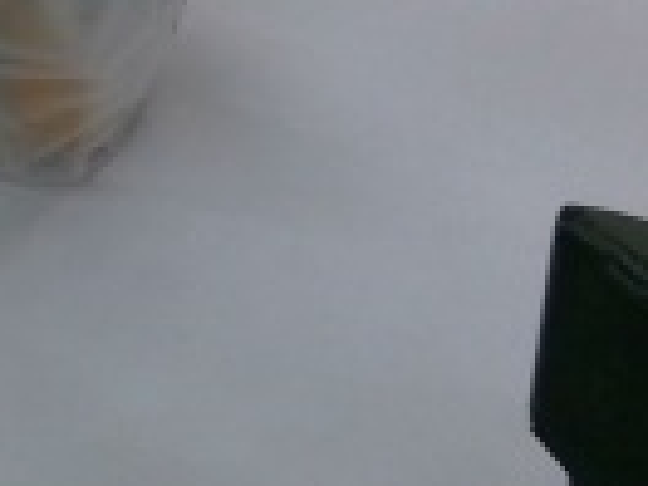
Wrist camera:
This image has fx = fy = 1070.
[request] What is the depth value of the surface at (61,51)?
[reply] 19.8 cm
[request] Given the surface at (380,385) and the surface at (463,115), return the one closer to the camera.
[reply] the surface at (380,385)
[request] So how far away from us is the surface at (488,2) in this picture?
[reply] 33.6 cm
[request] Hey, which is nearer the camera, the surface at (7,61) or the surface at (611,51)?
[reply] the surface at (7,61)
